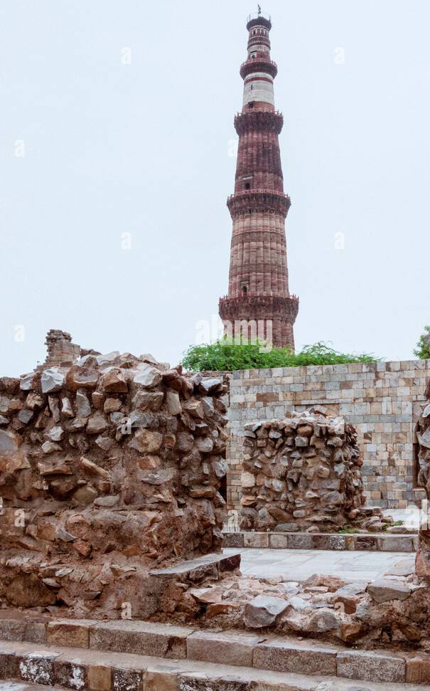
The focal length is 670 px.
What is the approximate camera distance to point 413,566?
14.7ft

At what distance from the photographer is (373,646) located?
360 cm

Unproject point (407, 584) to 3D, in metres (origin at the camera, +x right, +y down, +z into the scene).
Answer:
(1.08, 1.34, 3.70)

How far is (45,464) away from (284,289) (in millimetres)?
33381

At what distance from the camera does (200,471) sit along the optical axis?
16.8 feet

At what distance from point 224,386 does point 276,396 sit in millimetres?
11933

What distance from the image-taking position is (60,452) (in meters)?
4.86

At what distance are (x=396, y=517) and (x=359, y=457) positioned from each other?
8.36 feet

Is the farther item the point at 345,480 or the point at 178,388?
the point at 345,480

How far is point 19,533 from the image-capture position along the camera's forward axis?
4.83 meters

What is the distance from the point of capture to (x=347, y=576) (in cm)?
642

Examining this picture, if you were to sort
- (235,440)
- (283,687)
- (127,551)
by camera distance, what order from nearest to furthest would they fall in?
(283,687) → (127,551) → (235,440)

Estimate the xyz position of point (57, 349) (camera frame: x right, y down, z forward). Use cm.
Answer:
(-600, 15, 2569)

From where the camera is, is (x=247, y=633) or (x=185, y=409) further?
(x=185, y=409)

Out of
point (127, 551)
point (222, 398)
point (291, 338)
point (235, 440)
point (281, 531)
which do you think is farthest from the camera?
point (291, 338)

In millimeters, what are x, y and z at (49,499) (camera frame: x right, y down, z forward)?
(-1211, 1126, 4904)

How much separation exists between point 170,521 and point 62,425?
1059 millimetres

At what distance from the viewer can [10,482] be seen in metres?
4.95

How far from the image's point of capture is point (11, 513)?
492 centimetres

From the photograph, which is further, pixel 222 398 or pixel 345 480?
pixel 345 480

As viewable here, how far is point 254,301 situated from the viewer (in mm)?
36958

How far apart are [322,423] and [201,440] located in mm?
5325

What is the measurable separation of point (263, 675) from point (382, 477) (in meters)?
12.8
